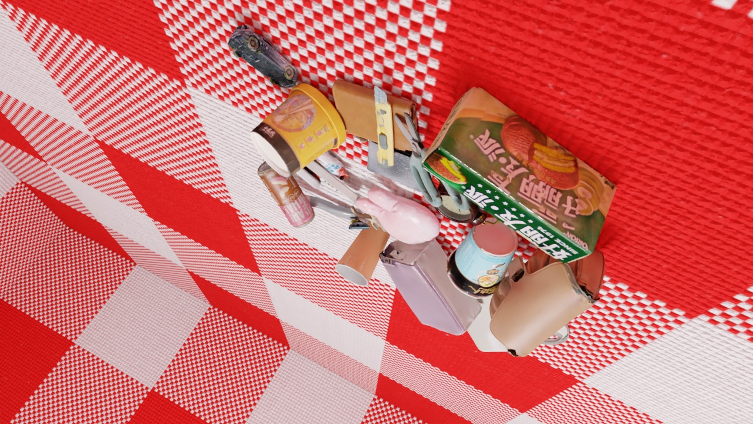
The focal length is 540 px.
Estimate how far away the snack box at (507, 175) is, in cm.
70.2
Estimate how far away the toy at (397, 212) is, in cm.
101.0
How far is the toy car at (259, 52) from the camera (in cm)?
83.3
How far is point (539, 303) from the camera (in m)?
0.80
